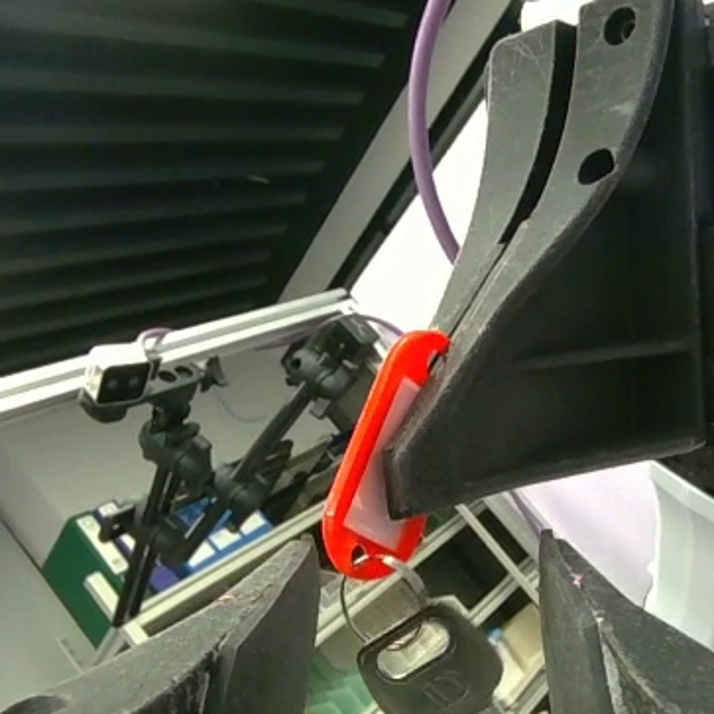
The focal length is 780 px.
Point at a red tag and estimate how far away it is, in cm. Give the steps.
Position in the image: (360, 532)
Edge pixels: (367, 578), (396, 344)
Size in the image = √((396 - 367)² + (578 - 344)²) = 236 px
Physical size ≈ 4.3 cm
Depth = focal length × physical size / size in the image = 780 × 4.3 / 236 = 14.2 cm
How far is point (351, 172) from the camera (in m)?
3.063
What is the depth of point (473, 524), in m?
2.905
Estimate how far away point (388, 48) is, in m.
2.709
